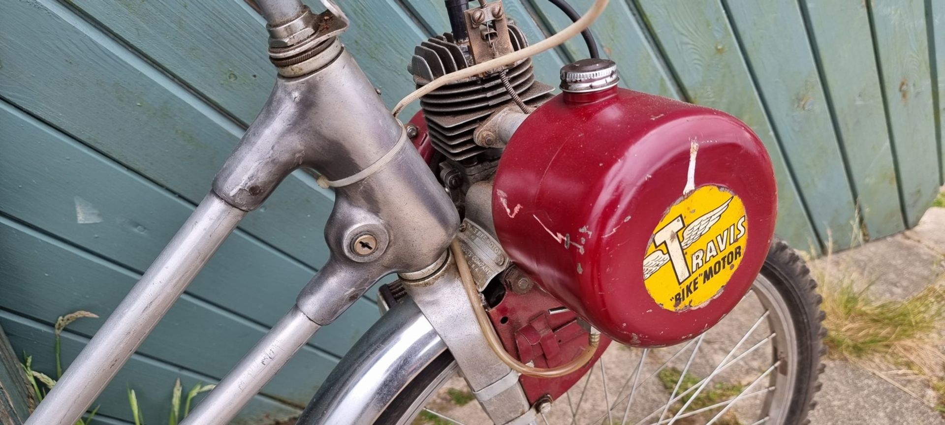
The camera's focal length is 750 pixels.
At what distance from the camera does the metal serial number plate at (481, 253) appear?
58.8 cm
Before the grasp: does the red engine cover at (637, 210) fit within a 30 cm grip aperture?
yes
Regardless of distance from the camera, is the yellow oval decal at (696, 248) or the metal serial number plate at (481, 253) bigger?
the yellow oval decal
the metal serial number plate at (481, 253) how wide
2.9 cm
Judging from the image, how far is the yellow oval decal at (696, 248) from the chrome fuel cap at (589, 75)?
14.1 cm
